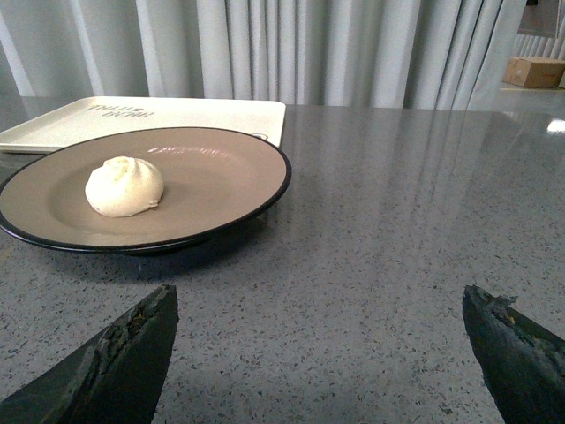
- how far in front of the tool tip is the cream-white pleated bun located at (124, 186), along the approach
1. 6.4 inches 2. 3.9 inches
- 1. 6.4 inches
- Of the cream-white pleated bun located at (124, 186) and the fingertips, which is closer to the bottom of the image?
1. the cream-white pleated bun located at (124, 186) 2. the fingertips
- 2. the fingertips
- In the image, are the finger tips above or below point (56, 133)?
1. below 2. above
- 1. below
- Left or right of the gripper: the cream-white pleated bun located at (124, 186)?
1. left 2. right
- 1. left
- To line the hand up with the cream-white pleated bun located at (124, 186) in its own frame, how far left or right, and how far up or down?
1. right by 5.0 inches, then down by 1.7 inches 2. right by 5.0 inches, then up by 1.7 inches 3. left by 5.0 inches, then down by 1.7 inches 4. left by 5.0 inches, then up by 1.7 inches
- 3. left by 5.0 inches, then down by 1.7 inches
